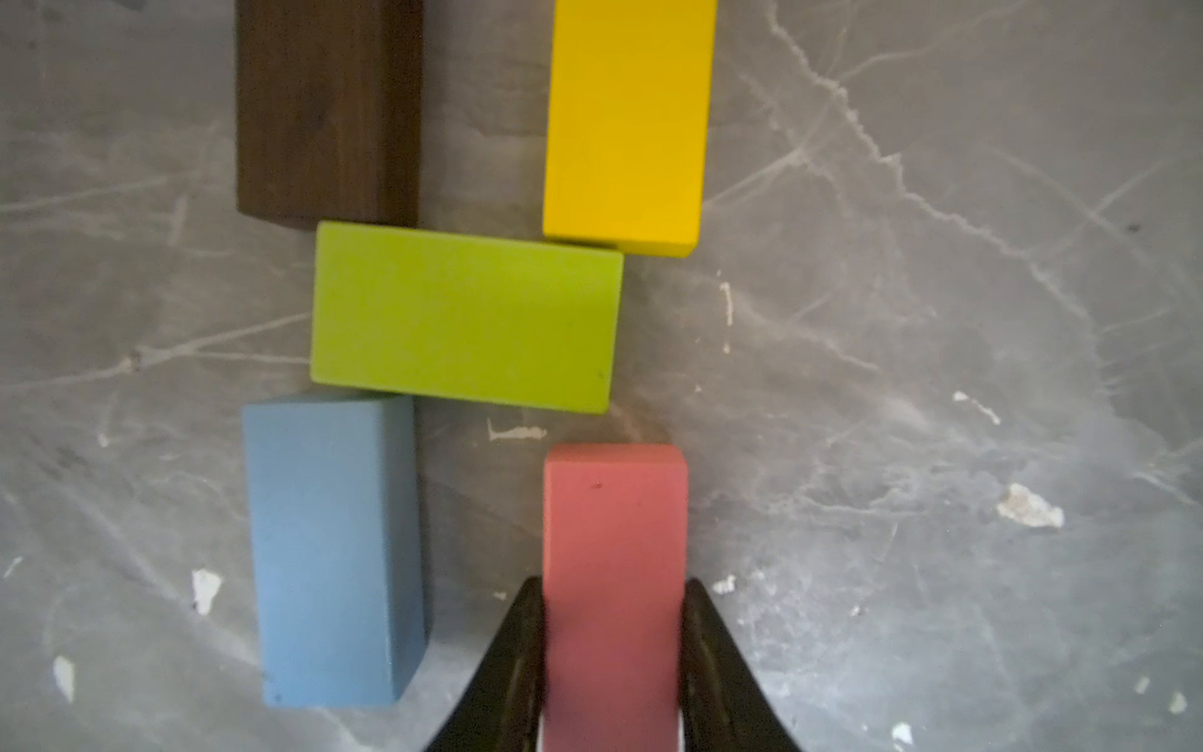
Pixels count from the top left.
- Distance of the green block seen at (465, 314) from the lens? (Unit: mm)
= 82
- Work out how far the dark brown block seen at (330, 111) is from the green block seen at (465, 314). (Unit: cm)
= 4.4
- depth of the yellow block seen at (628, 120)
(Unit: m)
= 0.078
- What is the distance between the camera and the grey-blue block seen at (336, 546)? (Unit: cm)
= 8.6
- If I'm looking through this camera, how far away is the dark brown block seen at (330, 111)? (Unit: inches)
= 3.1
